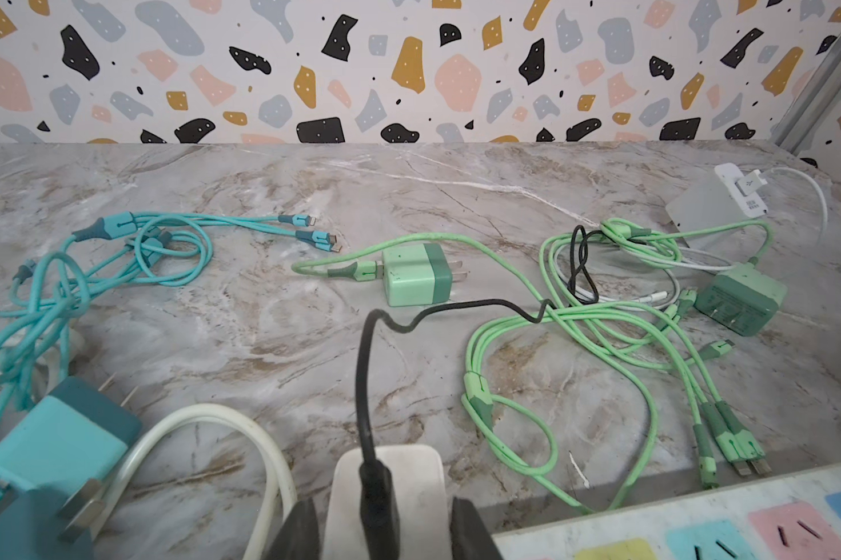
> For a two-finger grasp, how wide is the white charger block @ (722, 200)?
About 41 mm
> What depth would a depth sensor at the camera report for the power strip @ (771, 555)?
About 156 mm
